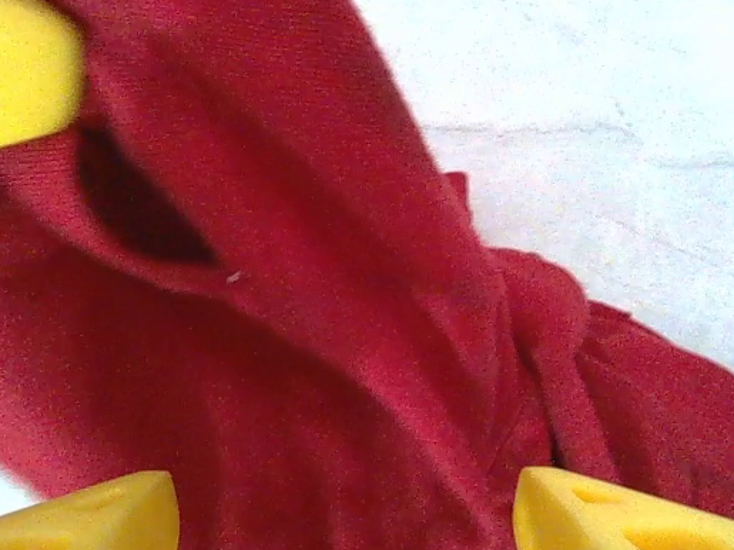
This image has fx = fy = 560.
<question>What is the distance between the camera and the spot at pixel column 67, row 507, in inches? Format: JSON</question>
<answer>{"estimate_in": 2.9}</answer>
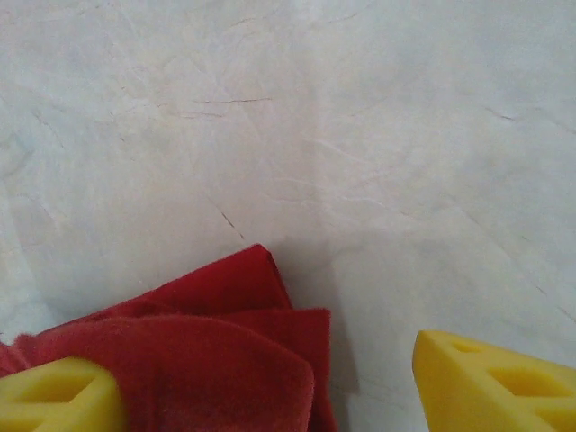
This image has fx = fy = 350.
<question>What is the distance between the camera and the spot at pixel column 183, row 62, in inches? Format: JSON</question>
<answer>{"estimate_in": 7.2}</answer>
